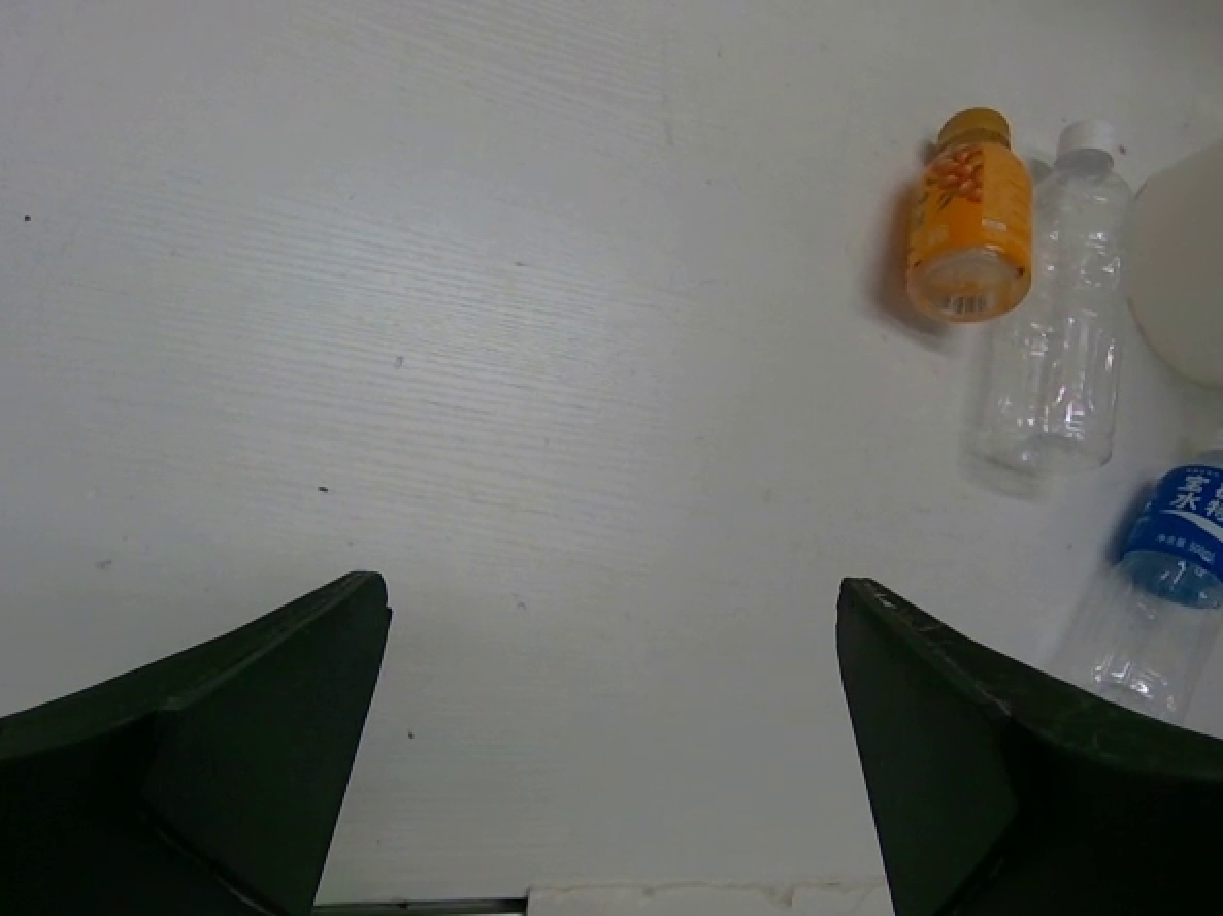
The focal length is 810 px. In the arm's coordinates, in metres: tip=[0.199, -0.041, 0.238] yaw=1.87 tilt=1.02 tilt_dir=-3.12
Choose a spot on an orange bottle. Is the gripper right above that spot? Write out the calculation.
Orange bottle: pixel (970, 236)
Going straight down, the gripper lands at: (418, 577)
Offset right in the picture ~ 0.255 m
Offset up in the picture ~ 0.172 m
Picture right, in the arm's axes = (cos(yaw), sin(yaw)) = (cos(1.87), sin(1.87)) = (-0.295, 0.956)
Picture up, in the arm's axes = (-sin(yaw), cos(yaw)) = (-0.956, -0.295)
Move = offset right * picture right + offset up * picture up = 0.255 * (-0.295, 0.956) + 0.172 * (-0.956, -0.295) = (-0.240, 0.193) m
Goal = tip + move = (0.199, -0.041) + (-0.240, 0.193) = (-0.041, 0.152) m
Distance to move = sqrt((-0.240)**2 + 0.193**2) = 0.308 m
Lined up (within 0.02 m)? 0.308 >= 0.02, so no
